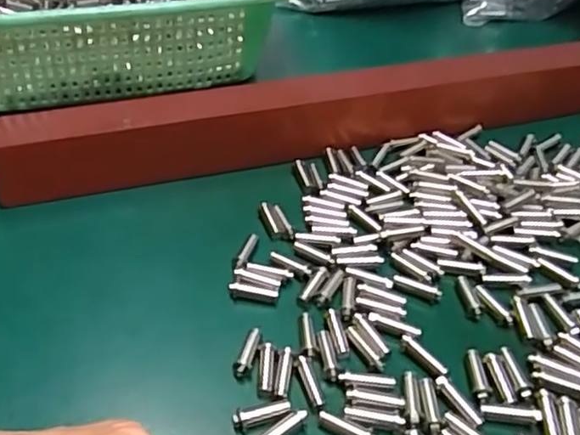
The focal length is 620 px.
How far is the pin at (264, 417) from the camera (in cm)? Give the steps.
Edge pixels: (232, 422), (291, 408)
True span ≈ 2.2 cm
Apparent span = sqrt((291 - 232)^2 + (422 - 408)^2) = 61 px
Distance from the camera = focal length * true span / apparent span = 620 * 2.2 / 61 = 22.4 cm
